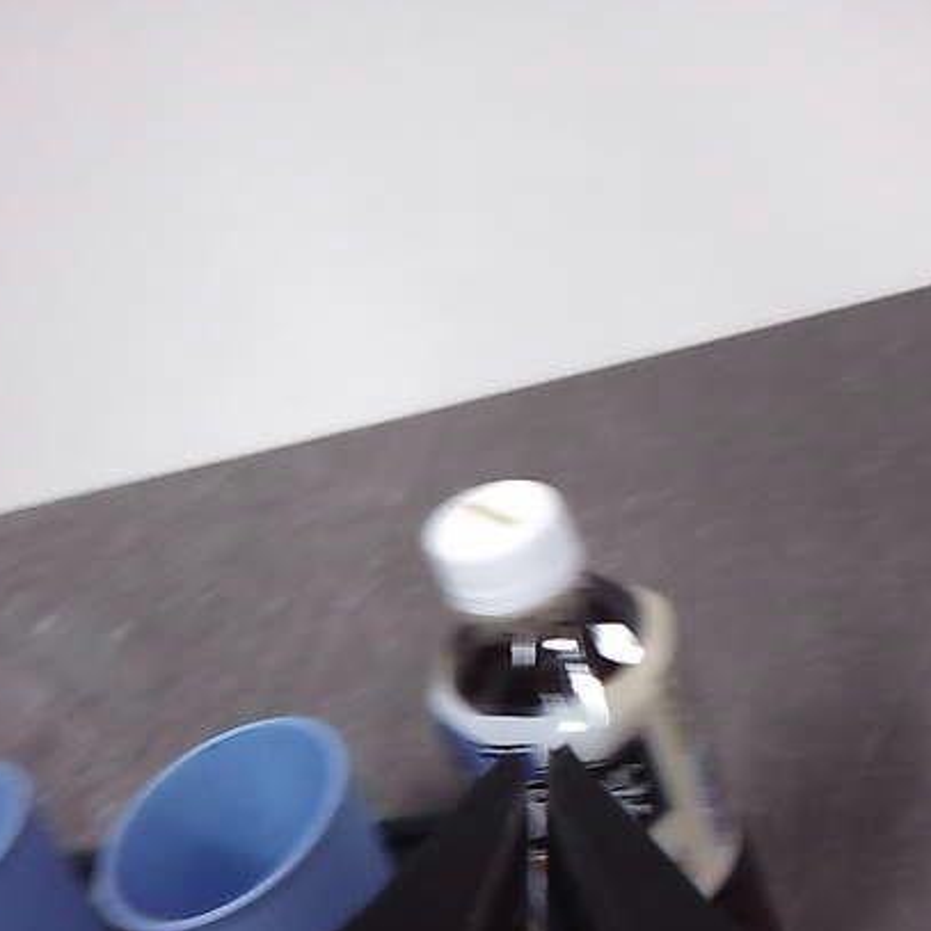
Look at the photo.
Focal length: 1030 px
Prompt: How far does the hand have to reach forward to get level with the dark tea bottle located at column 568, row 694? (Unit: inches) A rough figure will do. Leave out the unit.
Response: 4

